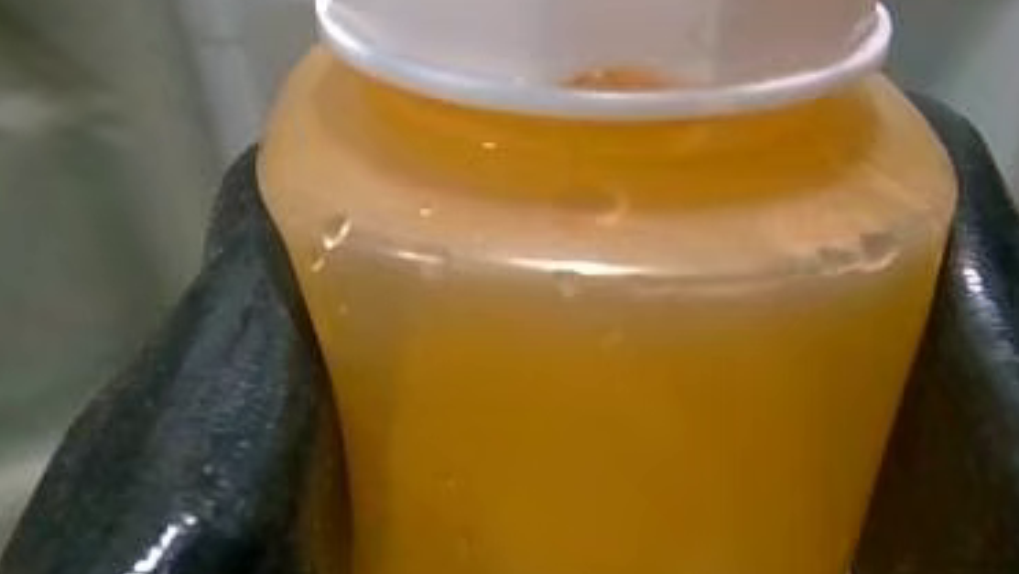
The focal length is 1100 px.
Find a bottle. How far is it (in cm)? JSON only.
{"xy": [608, 199], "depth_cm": 6.0}
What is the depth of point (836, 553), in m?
0.073
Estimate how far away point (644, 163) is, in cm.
6.0
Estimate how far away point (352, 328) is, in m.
0.063
